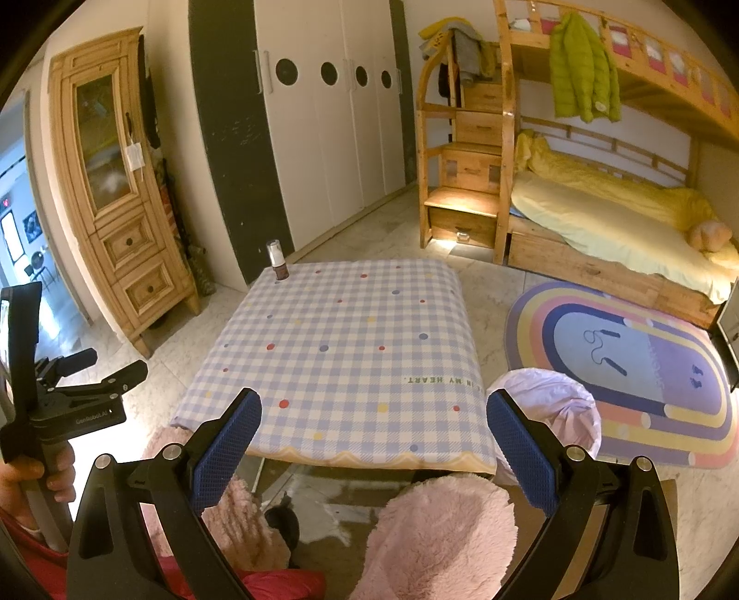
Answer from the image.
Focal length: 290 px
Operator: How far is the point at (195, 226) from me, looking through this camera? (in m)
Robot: 1.252m
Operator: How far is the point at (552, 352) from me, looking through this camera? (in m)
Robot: 0.906m
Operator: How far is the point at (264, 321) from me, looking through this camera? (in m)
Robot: 0.524m
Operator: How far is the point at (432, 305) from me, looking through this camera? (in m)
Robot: 0.518m
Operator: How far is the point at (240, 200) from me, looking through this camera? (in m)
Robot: 1.149m
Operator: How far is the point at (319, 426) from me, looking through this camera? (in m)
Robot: 0.342m
